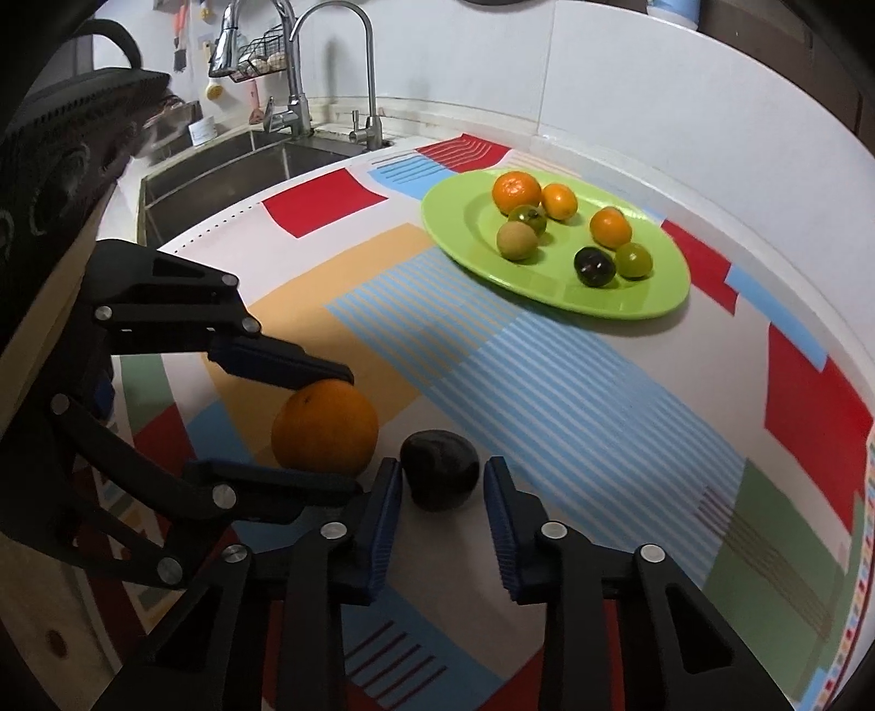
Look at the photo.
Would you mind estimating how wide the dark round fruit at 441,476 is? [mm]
26 millimeters.
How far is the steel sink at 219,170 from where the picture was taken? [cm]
46.7 centimeters.
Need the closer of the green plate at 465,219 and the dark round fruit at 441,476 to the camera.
The dark round fruit.
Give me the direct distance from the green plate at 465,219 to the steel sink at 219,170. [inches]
23.4 inches.
